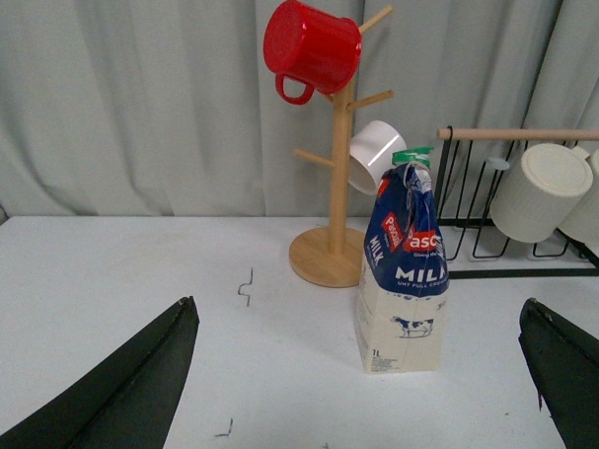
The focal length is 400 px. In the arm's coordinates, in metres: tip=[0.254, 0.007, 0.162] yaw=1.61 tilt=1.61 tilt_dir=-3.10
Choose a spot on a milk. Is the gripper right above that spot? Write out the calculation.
Milk: at (404, 271)
Where the gripper would land: below the picture
Gap right in the picture ≈ 0.066 m
Gap up in the picture ≈ 0.179 m
Picture right, in the arm's axes = (cos(yaw), sin(yaw)) = (cos(1.61), sin(1.61)) = (-0.039, 0.999)
Picture up, in the arm's axes = (-sin(yaw), cos(yaw)) = (-0.999, -0.039)
Move = gap right * picture right + gap up * picture up = 0.066 * (-0.039, 0.999) + 0.179 * (-0.999, -0.039) = (-0.181, 0.059) m
Target = tip + move = (0.254, 0.007) + (-0.181, 0.059) = (0.073, 0.066) m
Length of the move = sqrt((-0.181)^2 + 0.059^2) = 0.190 m
Lined up (within 0.02 m)? 0.190 >= 0.02, so no
